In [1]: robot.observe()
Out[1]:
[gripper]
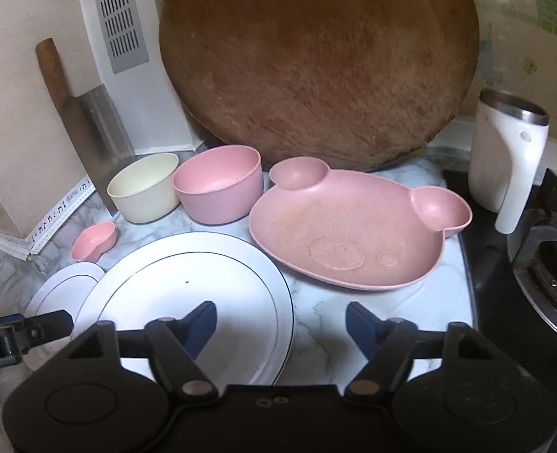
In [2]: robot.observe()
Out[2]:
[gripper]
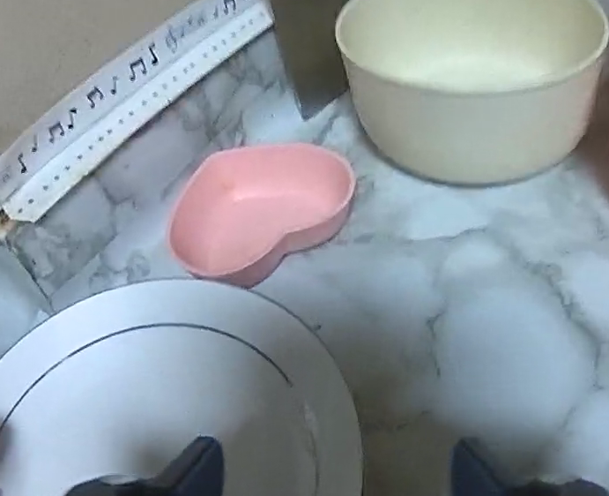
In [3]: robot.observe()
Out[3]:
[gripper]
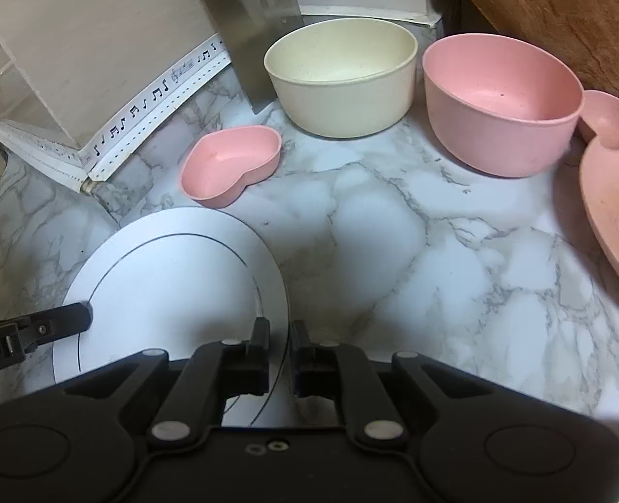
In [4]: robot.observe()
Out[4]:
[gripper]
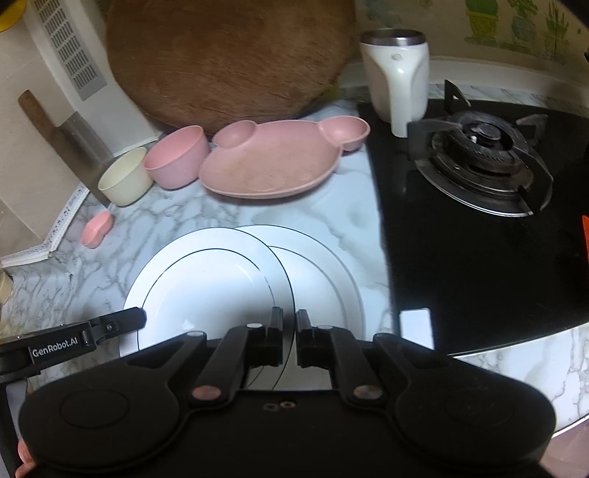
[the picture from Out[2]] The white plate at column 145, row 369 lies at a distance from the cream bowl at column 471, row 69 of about 21.1 centimetres.
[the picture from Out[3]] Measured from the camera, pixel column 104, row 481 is 3.9 centimetres away.
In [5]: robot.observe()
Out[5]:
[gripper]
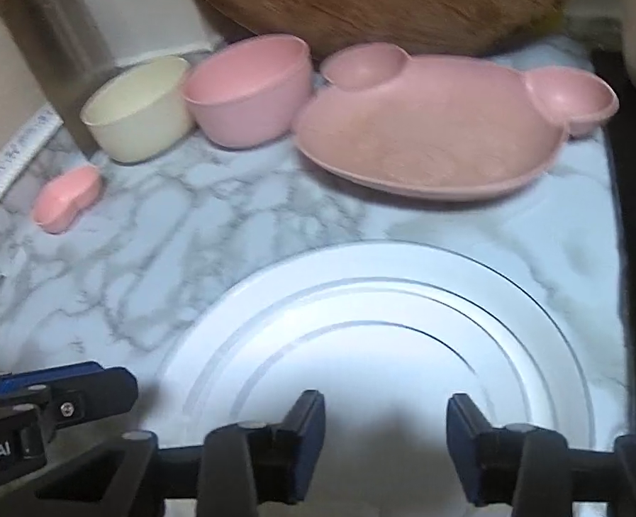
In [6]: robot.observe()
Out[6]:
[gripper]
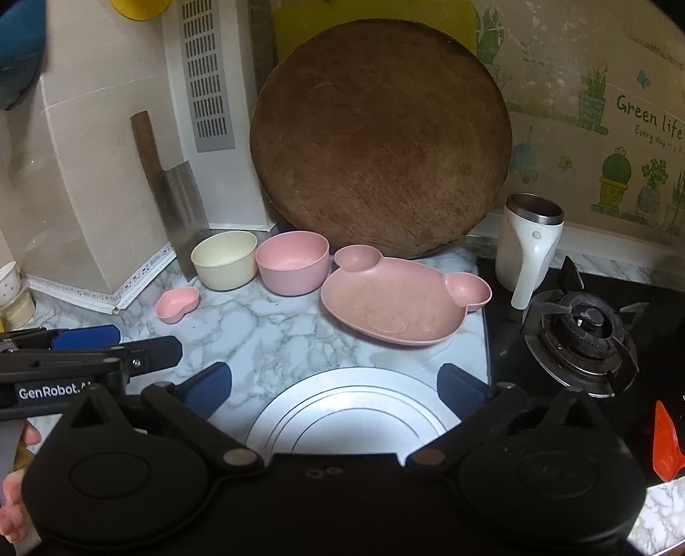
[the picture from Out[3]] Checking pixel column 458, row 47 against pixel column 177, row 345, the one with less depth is pixel column 177, row 345.
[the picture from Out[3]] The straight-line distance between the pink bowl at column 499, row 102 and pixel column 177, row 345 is 28.3 centimetres.
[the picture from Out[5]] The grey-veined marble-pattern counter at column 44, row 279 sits 40.7 centimetres from the camera.
